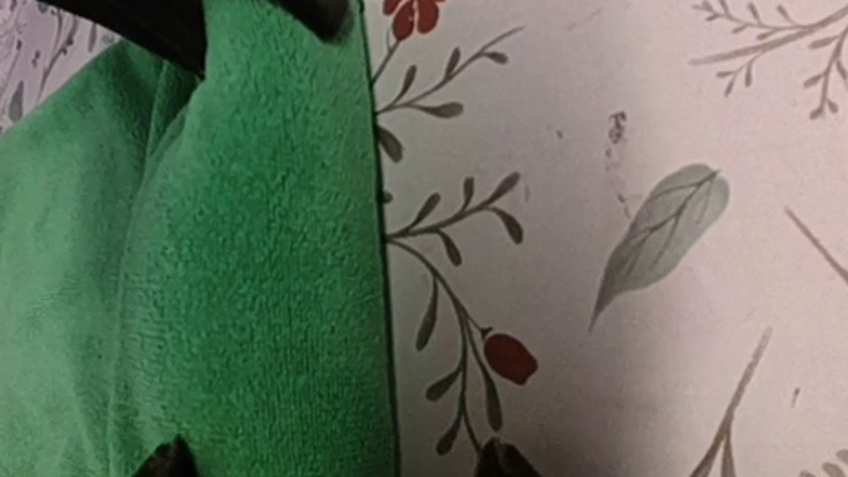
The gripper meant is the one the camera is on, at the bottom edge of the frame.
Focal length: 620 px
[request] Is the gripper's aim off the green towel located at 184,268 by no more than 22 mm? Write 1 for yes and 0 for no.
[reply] 0
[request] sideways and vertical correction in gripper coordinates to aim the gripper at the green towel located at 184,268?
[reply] left: 25 mm / up: 29 mm
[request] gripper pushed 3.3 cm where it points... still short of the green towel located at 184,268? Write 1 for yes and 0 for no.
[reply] 0
